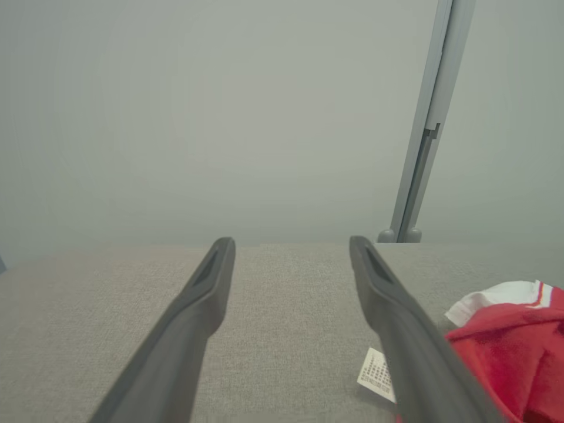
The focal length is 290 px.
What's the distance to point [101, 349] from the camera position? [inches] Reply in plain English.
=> 9.3 in, roughly.
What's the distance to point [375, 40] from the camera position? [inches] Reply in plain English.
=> 21.3 in, roughly.
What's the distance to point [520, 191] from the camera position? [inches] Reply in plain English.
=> 27.1 in, roughly.
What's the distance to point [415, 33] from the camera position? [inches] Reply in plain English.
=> 21.2 in, roughly.
